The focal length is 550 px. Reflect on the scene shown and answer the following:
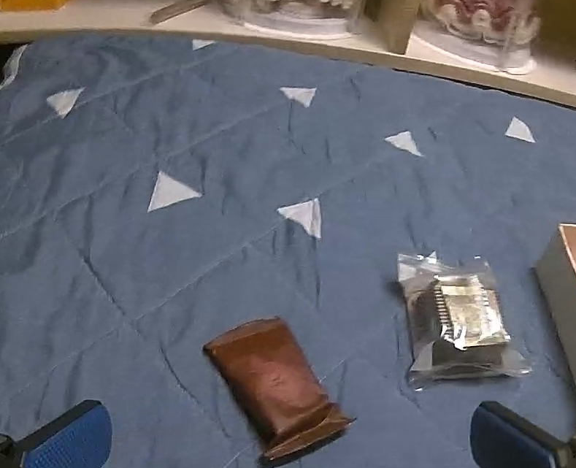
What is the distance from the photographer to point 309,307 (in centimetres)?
34.9

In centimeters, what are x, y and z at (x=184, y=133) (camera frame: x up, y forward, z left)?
(8.4, 44.0, 8.5)

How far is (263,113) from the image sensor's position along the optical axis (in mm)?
479

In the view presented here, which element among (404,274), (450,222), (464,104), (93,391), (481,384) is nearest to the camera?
(93,391)

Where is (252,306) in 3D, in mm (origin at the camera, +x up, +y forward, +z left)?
(-45, 339, 22)

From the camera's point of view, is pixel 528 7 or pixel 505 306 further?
pixel 528 7

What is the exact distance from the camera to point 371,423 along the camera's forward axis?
300 mm

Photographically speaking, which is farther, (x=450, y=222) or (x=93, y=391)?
(x=450, y=222)

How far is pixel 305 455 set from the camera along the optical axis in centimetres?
27.7

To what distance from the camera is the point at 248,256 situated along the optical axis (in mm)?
366

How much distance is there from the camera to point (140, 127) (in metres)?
0.436

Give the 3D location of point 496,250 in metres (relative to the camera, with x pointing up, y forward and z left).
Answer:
(-0.012, 0.422, -0.171)

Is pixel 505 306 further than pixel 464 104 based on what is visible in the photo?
No

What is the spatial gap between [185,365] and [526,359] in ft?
0.772

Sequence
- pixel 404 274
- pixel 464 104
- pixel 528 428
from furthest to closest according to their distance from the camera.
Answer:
pixel 464 104 > pixel 404 274 > pixel 528 428

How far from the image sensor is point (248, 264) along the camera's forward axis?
1.183ft

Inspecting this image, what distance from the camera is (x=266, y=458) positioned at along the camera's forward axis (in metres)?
0.266

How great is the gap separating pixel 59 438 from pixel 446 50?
65.9 centimetres

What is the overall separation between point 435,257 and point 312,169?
12.1 cm

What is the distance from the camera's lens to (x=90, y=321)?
0.305m

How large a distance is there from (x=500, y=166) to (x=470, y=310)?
8.75 inches

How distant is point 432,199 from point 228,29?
321 mm

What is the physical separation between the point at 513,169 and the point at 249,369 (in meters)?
0.350
